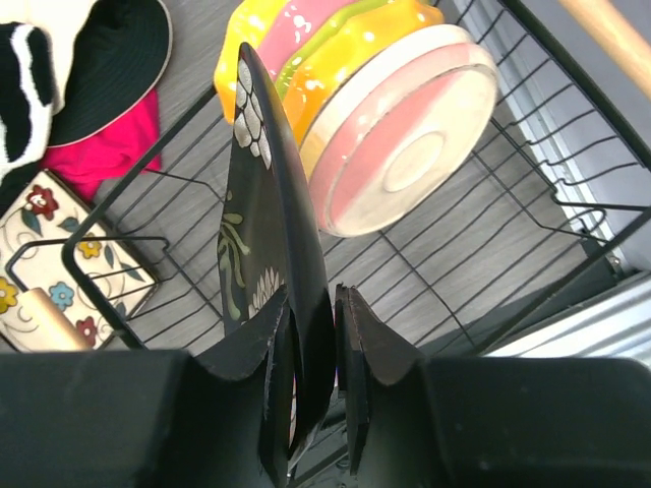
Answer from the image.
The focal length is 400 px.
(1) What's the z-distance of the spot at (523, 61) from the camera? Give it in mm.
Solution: 429 millimetres
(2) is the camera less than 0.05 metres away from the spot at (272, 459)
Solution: Nope
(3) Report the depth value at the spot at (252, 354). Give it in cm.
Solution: 7.8 centimetres
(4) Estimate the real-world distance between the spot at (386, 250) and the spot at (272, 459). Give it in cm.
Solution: 40.6 centimetres
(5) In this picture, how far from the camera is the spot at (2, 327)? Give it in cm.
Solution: 51.4 centimetres
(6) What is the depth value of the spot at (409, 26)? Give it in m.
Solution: 0.274 metres
